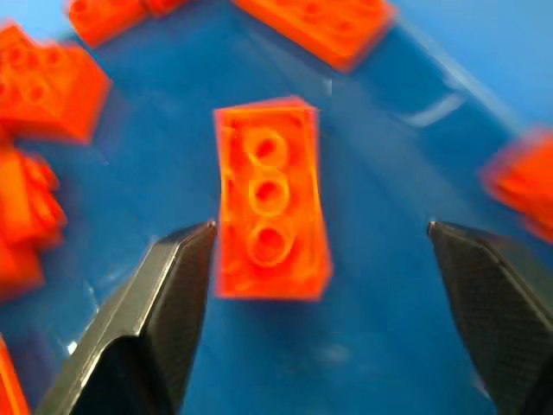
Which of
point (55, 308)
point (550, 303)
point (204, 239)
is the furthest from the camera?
point (55, 308)

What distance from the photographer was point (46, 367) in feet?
0.383

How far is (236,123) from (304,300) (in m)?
0.065

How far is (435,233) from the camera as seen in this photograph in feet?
0.321

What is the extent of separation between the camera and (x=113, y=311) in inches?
2.47

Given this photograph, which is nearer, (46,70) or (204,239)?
(204,239)

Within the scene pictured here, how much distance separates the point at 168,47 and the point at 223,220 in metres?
0.102

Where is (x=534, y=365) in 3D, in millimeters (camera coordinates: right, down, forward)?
(48, 29, 62)

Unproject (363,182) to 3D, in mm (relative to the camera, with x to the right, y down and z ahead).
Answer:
(34, -9, 129)

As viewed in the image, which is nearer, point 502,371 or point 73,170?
point 502,371

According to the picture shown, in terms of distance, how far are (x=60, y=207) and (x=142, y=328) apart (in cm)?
10.1

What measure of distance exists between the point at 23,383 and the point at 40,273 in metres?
0.037

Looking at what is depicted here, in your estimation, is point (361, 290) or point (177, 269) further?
point (361, 290)

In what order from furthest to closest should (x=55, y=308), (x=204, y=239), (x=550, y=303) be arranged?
1. (x=55, y=308)
2. (x=204, y=239)
3. (x=550, y=303)

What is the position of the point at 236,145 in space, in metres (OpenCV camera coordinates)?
(-0.012, -0.021, 0.116)

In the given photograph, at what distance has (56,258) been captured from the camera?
0.427 feet

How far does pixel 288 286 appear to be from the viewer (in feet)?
0.326

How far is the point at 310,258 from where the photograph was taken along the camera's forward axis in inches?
3.99

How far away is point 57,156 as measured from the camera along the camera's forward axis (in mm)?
145

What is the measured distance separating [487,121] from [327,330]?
0.337ft

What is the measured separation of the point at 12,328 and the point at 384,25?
0.612 ft

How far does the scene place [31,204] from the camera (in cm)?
11.9

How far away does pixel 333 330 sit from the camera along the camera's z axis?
0.359ft
